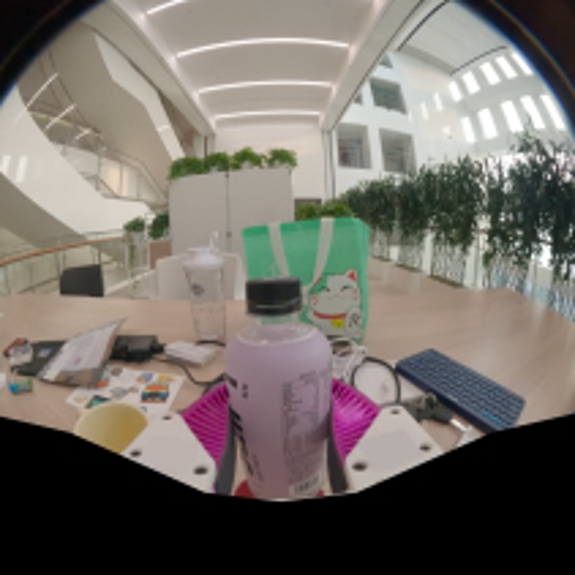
Question: What distance is the cup at (x=205, y=273) from the camera at, in m?
Answer: Somewhere near 0.45 m.

Question: What distance is the surface at (x=385, y=140) from the camera at, in m?
Answer: Somewhere near 5.18 m.

Question: What distance is the surface at (x=94, y=260) from the camera at, in m?
Answer: Somewhere near 3.32 m.

Question: What distance is the surface at (x=268, y=91) from the camera at, in m?
Answer: Somewhere near 4.76 m.

Question: What distance is the surface at (x=279, y=265) from the camera at, in m?
Answer: Somewhere near 0.46 m.

Question: What distance is the surface at (x=437, y=238) from the camera at, in m?
Answer: Somewhere near 2.65 m.

